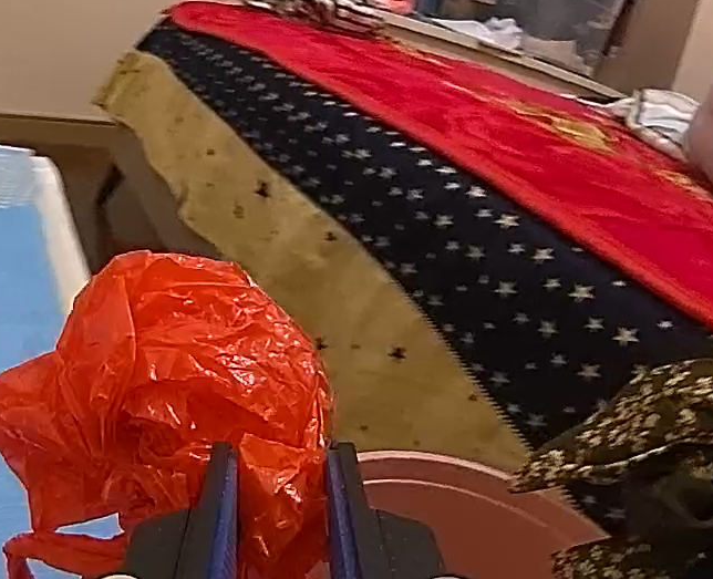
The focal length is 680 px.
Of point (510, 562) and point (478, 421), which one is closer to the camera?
point (510, 562)

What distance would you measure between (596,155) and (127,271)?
1.849ft

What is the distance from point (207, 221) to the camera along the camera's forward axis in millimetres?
808

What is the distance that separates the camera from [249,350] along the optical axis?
137 mm

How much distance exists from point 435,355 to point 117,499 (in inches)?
14.39

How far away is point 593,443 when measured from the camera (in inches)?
8.22

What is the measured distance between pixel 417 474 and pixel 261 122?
469mm

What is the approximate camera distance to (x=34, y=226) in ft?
1.383

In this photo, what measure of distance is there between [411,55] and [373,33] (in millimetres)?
82

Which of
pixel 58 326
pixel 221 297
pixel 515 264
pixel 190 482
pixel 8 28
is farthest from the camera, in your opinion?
pixel 8 28

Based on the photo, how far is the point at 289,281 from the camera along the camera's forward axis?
2.070 ft

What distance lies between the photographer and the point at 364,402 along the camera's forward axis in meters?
0.536

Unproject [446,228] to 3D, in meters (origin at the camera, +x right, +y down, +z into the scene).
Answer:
(0.064, -0.043, 0.481)

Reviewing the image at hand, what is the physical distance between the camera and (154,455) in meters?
0.124

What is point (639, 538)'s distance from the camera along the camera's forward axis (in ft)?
0.606

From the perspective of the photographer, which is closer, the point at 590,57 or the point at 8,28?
the point at 8,28

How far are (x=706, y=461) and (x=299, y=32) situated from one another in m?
0.848

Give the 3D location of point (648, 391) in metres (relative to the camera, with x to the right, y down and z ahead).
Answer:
(0.097, 0.033, 0.210)

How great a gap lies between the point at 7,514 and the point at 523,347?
0.313 meters

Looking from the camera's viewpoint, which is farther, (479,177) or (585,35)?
(585,35)

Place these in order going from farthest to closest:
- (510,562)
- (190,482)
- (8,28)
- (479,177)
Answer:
(8,28), (479,177), (510,562), (190,482)

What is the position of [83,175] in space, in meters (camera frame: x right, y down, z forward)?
(-0.610, -0.260, 1.437)

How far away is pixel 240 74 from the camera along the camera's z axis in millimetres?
790
